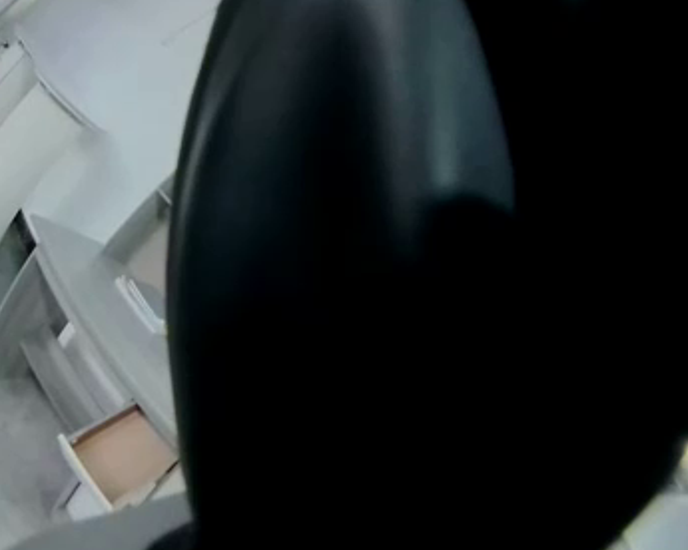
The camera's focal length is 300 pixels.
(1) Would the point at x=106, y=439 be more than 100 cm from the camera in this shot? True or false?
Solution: false
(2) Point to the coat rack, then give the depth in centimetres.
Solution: not in this picture
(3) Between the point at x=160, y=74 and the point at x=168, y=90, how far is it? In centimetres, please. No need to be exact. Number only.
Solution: 18
